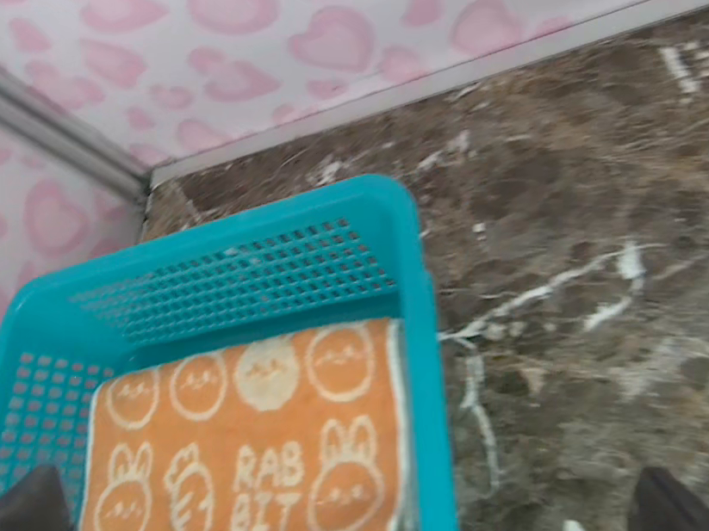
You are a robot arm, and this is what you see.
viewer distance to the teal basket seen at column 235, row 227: 37.2 centimeters
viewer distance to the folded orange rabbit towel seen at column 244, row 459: 39.9 centimeters
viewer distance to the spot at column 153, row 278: 42.2 centimeters
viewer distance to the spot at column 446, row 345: 39.5 centimeters
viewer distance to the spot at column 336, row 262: 39.1 centimeters
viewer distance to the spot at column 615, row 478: 33.1 centimeters
